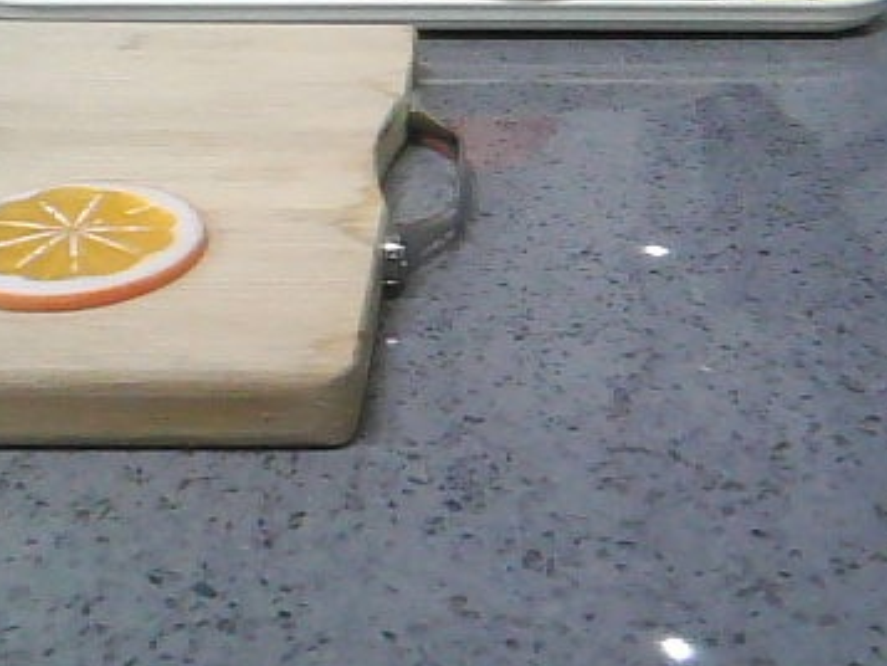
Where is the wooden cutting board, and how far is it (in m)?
(78, 287), 0.247 m
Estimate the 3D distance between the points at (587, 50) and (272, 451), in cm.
29.1
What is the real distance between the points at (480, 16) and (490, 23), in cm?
0.5
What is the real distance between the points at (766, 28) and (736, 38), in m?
0.01
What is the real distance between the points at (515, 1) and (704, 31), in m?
0.07
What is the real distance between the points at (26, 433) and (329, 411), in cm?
5.7
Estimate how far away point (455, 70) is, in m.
0.49
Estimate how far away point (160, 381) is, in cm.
22.6
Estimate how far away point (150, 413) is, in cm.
22.8
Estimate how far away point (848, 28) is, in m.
0.48
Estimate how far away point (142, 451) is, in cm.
23.0
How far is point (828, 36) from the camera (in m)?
0.48
